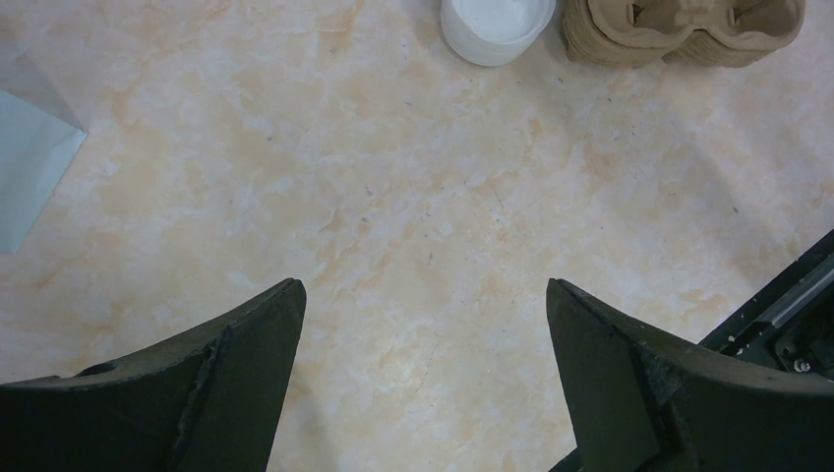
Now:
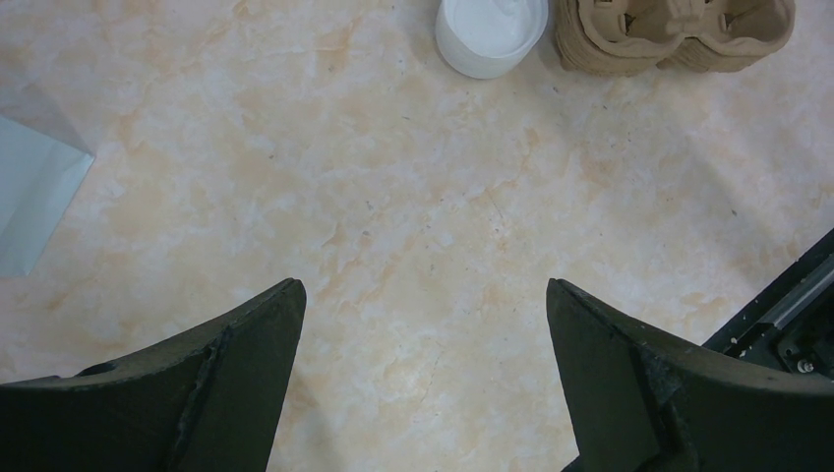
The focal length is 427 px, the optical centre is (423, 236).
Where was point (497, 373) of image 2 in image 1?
[493, 364]
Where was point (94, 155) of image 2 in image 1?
[87, 131]
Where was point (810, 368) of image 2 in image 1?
[807, 367]
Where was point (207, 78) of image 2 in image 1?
[205, 56]
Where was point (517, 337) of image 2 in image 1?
[515, 329]
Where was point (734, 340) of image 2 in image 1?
[731, 338]
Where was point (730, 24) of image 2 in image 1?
[738, 18]
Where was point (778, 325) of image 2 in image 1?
[776, 324]
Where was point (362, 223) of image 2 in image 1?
[361, 209]
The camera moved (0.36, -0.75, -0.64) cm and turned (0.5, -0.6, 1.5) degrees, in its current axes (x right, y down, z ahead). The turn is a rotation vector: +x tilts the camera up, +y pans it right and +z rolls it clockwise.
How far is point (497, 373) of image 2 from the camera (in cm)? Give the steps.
Match in image 1: (493, 364)
Lens distortion: small
With the camera's turn undone = (493, 364) rotated by (-0.5, 0.6, -1.5) degrees = (501, 366)
Shift in y = 366 − 373 = -7 px, too small to triangulate
Estimated depth ≈ 40.0 cm
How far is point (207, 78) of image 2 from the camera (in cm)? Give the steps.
Match in image 1: (205, 56)
Lens distortion: small
With the camera's turn undone = (205, 56) rotated by (-0.5, 0.6, -1.5) degrees = (207, 67)
Shift in y = 67 − 78 = -11 px
Pixels from centre = 67 − 236 = -169 px
Depth = (focal length × move down − pixels from centre × move ahead) ÷ shift = (427 × (-0.75) − (-169) × (-0.64)) ÷ (-11) = (-320.25 − 108.16) ÷ (-11) = -428.41 ÷ (-11) = 38.9 cm
